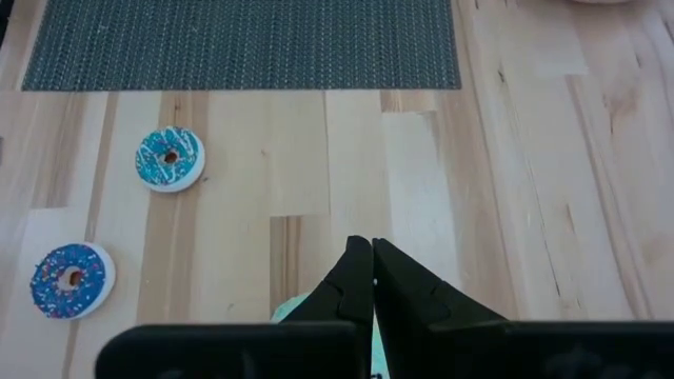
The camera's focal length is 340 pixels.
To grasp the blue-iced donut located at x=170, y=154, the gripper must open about 4.7 centimeters.
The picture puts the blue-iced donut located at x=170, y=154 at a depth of 24.5 centimeters.
